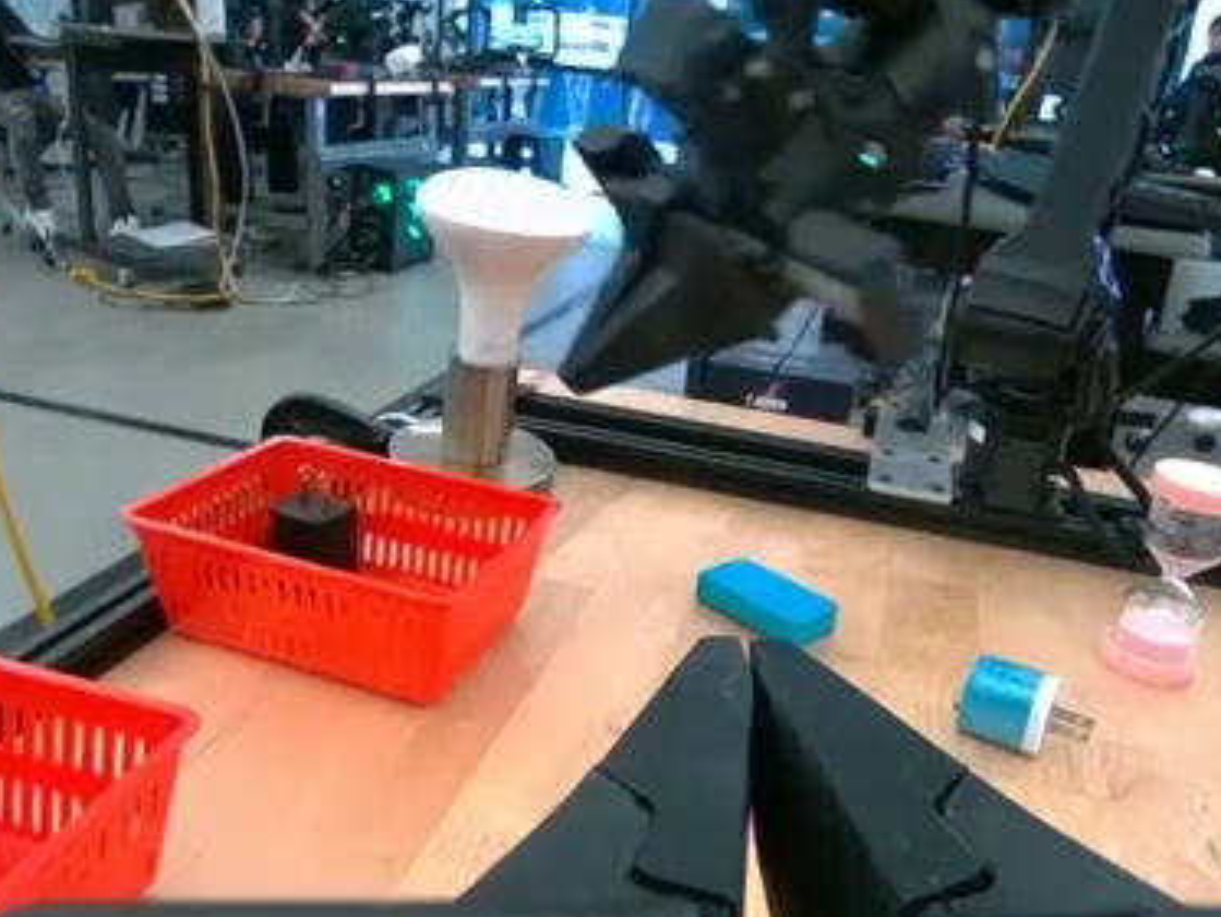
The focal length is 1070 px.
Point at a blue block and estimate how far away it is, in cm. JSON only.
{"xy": [790, 614], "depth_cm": 49.0}
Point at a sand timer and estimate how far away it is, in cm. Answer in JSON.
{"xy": [1206, 496], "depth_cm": 46.2}
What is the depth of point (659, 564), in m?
0.558
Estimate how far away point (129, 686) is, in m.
0.410
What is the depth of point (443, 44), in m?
4.165
